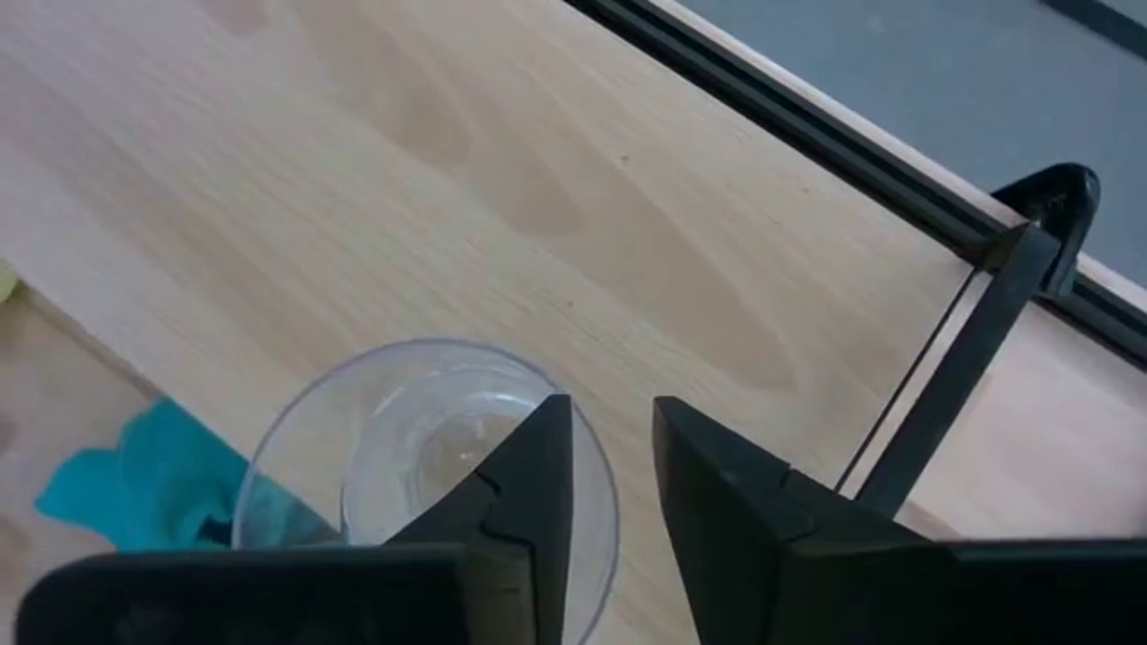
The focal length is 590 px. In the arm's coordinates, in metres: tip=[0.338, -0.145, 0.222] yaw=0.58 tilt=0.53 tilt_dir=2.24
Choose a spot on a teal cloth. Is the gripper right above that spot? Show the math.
Teal cloth: pixel (149, 491)
Where the gripper would land: (616, 419)
Gap right in the image: about -0.212 m
Gap up in the image: about -0.035 m
Image right, in the arm's axes = (cos(yaw), sin(yaw)) = (cos(0.58), sin(0.58)) = (0.836, 0.548)
Image up, in the arm's axes = (-sin(yaw), cos(yaw)) = (-0.548, 0.836)
Move = gap right * image right + gap up * image up = -0.212 * (0.836, 0.548) + (-0.035) * (-0.548, 0.836) = (-0.158, -0.145) m
Target = tip + move = (0.338, -0.145) + (-0.158, -0.145) = (0.180, -0.290) m
Length of the move = sqrt((-0.158)^2 + (-0.145)^2) = 0.214 m
Lined up (within 0.02 m)? 0.214 >= 0.02, so no
